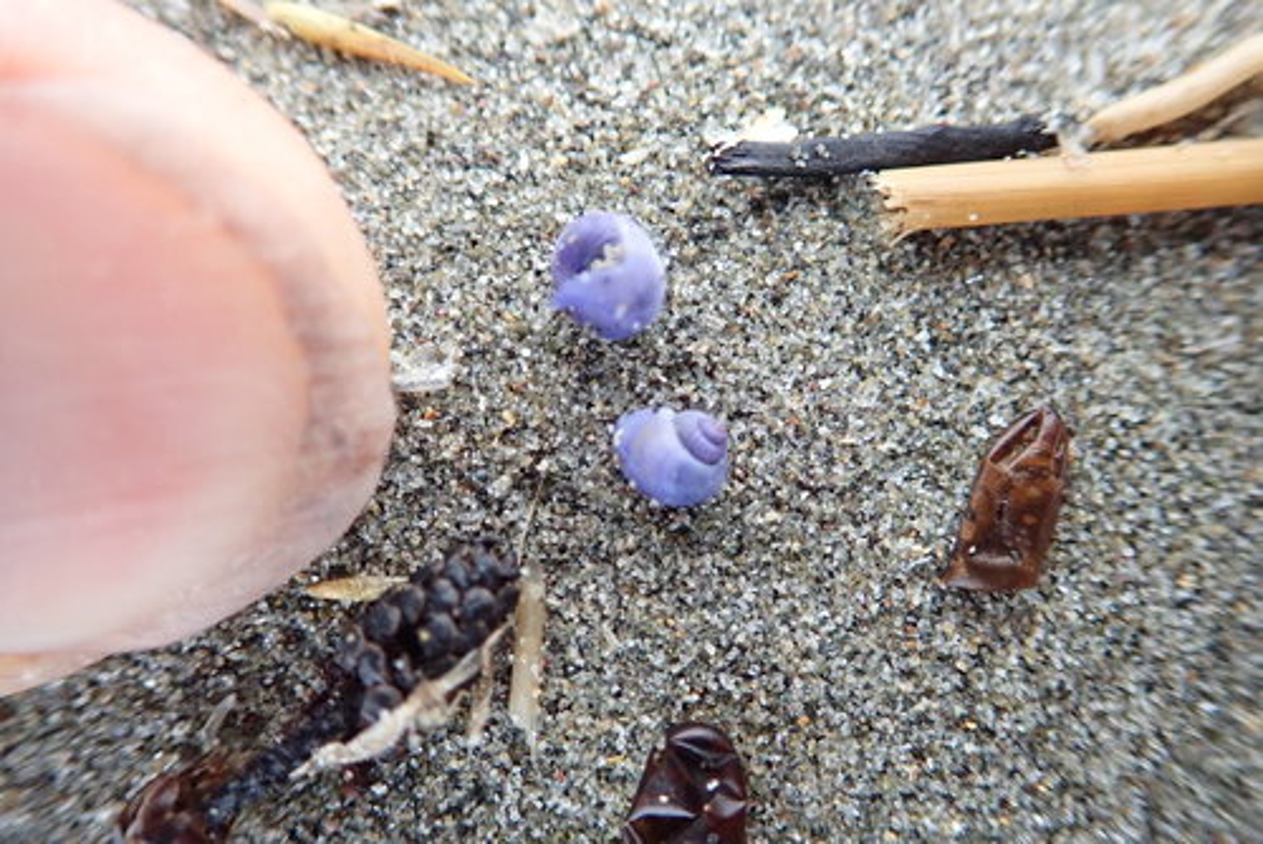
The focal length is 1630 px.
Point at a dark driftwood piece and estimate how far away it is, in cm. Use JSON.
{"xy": [882, 150], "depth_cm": 6.0}
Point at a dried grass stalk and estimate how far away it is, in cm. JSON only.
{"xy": [529, 658], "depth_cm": 5.9}
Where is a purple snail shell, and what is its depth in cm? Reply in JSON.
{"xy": [607, 274], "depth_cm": 5.7}
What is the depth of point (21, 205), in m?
0.05
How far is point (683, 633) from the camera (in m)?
0.06
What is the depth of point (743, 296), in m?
0.06
